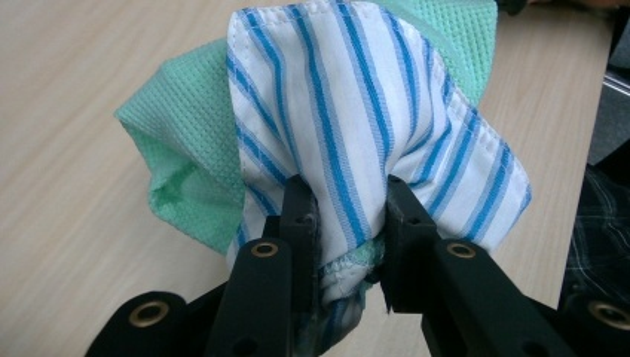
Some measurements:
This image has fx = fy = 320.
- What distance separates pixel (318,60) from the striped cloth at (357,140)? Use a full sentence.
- The Euclidean distance from pixel (318,60) to the striped cloth at (357,140) measures 0.024 m.
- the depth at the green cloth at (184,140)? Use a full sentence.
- The scene depth at the green cloth at (184,140) is 0.110 m.
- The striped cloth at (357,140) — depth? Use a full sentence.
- The distance from the camera to the striped cloth at (357,140) is 0.084 m.
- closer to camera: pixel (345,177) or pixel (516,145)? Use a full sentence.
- Out of pixel (345,177) and pixel (516,145), closest to the camera is pixel (345,177).
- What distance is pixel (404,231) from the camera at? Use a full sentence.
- In this image, the depth of pixel (404,231) is roughly 0.075 m.
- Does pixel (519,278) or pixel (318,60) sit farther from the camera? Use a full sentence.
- When pixel (519,278) and pixel (318,60) are compared by camera distance, the farther is pixel (519,278).
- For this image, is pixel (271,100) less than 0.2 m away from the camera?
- Yep
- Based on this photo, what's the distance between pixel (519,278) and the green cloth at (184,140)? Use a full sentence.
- The segment joining pixel (519,278) and the green cloth at (184,140) has a length of 0.233 m.
